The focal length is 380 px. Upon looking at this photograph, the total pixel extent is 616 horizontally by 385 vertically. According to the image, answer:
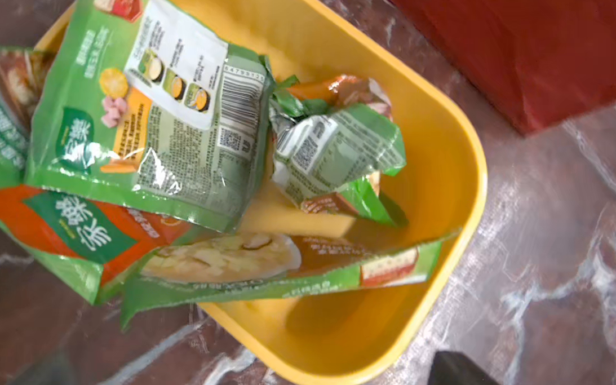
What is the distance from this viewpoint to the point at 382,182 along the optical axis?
276mm

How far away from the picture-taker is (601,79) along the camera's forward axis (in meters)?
0.23

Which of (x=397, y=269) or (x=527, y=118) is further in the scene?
(x=527, y=118)

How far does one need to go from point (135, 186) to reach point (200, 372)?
0.12 m

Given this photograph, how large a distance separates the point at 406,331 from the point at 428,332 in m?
0.08

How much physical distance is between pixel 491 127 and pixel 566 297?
11.7cm

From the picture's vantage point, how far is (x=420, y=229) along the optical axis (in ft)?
0.83

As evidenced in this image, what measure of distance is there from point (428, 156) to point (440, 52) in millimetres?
94

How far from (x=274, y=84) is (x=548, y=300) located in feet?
0.76

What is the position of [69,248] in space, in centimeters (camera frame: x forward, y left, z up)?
(15.0, 10.2, -2.2)

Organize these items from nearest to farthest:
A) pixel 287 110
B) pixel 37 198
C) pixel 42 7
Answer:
1. pixel 37 198
2. pixel 287 110
3. pixel 42 7

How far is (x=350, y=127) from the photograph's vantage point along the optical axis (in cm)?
18.9

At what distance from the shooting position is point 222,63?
0.25 metres

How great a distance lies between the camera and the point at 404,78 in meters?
0.22

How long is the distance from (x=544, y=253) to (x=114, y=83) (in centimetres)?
29.8

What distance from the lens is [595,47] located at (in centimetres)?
22.4

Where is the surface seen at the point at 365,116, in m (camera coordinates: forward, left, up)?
(0.189, -0.027, 0.035)

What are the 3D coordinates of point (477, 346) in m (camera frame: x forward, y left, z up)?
(0.276, -0.106, -0.092)

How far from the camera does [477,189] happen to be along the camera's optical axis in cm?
21.9

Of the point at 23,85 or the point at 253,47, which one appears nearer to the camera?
the point at 23,85

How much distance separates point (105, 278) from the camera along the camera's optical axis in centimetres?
15.6

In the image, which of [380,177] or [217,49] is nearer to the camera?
[217,49]

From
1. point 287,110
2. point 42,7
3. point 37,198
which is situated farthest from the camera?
point 42,7
